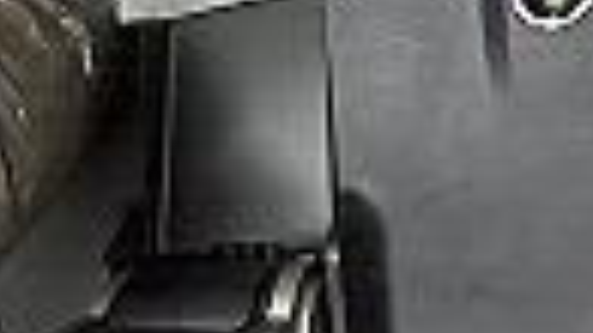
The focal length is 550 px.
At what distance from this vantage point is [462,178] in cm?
39.7

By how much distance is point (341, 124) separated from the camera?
0.438 meters

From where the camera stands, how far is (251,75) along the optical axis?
53.2 cm

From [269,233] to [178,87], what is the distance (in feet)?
0.616

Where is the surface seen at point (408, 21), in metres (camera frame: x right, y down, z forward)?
(0.088, -0.114, 0.424)

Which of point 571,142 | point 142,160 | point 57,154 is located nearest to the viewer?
point 571,142

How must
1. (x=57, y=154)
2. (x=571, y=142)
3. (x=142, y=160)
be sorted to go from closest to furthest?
(x=571, y=142) < (x=57, y=154) < (x=142, y=160)

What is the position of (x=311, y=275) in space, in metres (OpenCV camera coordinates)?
(0.011, 0.076, 0.384)

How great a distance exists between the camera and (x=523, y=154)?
385 mm

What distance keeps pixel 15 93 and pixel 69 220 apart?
0.676 feet

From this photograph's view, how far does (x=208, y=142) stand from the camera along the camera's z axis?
0.535 meters

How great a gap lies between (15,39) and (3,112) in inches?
2.02

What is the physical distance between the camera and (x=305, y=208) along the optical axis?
47.1 cm

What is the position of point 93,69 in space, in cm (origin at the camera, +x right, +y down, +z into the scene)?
(-16.6, -8.0, 44.7)

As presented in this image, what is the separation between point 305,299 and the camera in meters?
0.370

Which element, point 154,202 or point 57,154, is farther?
point 154,202

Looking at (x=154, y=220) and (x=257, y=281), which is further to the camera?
(x=154, y=220)

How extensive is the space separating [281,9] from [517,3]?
22.8 cm

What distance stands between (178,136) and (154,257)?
0.123 meters

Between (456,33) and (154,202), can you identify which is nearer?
(456,33)

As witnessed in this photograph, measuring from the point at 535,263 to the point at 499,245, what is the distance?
26 mm

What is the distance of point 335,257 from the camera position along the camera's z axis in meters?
0.391

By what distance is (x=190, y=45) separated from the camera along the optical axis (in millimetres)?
567
